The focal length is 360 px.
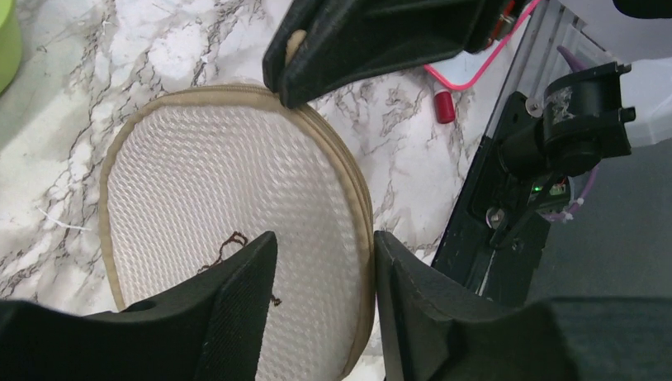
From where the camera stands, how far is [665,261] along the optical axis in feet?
1.634

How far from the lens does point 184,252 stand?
171 mm

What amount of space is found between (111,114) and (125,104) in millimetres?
15

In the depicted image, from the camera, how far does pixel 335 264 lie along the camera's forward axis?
0.132 meters

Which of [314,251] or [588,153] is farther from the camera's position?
[588,153]

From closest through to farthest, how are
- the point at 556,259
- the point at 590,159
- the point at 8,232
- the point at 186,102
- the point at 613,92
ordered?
the point at 186,102
the point at 8,232
the point at 613,92
the point at 590,159
the point at 556,259

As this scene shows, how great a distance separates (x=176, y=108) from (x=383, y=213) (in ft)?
0.847

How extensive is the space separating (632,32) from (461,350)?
0.725 meters

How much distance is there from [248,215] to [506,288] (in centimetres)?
35.5

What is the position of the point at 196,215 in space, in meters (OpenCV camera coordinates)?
(-0.064, 0.011, 0.164)

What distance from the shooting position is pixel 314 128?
0.129m

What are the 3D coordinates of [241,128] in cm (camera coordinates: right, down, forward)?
(-3.7, -2.4, 14.2)

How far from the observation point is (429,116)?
0.430 meters

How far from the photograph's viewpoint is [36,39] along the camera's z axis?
31.5 centimetres

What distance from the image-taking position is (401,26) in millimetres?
130

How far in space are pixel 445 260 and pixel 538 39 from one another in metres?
0.386

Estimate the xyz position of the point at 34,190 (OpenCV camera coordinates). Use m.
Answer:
(-0.240, 0.000, 0.285)

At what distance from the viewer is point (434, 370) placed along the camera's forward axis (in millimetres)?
57

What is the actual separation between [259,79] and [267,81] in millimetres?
270

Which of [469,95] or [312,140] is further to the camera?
[469,95]

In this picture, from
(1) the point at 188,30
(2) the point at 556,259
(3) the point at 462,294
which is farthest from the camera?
(2) the point at 556,259

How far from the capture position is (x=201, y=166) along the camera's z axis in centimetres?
15.7
